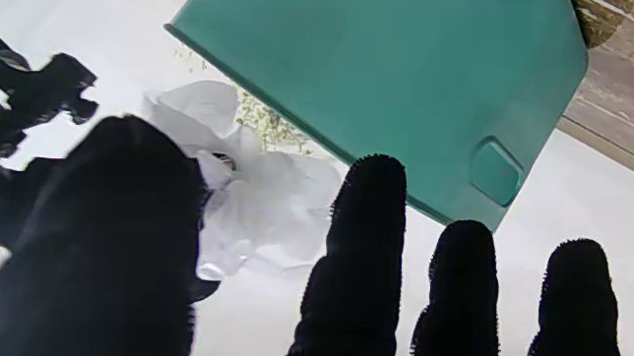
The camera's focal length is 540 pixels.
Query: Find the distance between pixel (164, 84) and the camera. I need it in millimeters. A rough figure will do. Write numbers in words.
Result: Eight hundred ninety-six millimetres
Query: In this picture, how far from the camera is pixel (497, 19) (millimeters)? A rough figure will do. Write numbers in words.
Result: Two hundred fifty-eight millimetres
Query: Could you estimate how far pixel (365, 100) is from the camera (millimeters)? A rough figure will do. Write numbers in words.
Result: Two hundred sixty-one millimetres
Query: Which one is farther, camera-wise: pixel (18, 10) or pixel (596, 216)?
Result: Pixel (18, 10)
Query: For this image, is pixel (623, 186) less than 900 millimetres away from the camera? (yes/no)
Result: Yes
